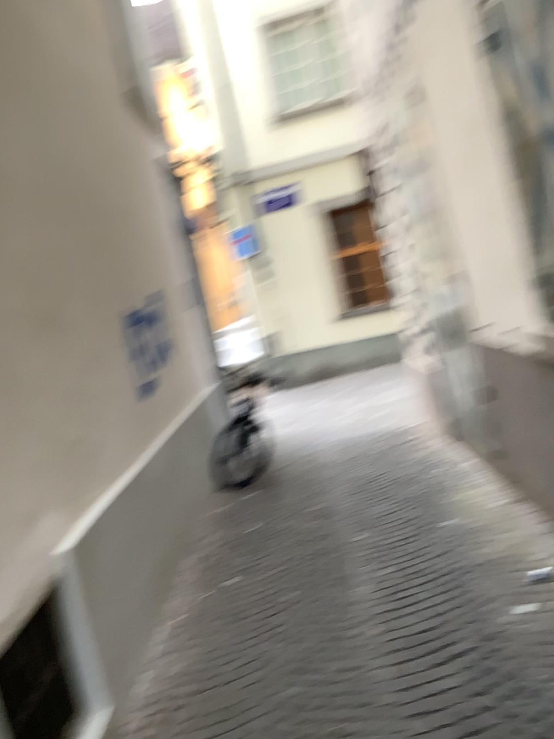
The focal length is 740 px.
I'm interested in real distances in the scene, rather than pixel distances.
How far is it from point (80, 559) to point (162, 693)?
0.71 metres

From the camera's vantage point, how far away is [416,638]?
3.07m

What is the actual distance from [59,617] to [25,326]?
105 centimetres

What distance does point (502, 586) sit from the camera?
10.9ft

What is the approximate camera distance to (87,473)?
3149 millimetres

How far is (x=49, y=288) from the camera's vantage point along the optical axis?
3.15 m

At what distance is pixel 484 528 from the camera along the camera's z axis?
4076mm

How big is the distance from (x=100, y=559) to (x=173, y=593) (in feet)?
3.92

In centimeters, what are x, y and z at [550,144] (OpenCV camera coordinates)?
(104, -86, 277)

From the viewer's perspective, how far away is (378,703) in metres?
2.67

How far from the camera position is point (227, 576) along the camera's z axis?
13.6ft

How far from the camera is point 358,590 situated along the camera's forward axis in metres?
3.68

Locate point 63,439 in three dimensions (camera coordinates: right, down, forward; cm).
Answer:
(-84, 27, 293)

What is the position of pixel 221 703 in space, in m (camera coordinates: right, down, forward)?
(-0.21, 1.27, 2.85)

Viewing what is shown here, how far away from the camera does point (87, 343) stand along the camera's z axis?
363cm
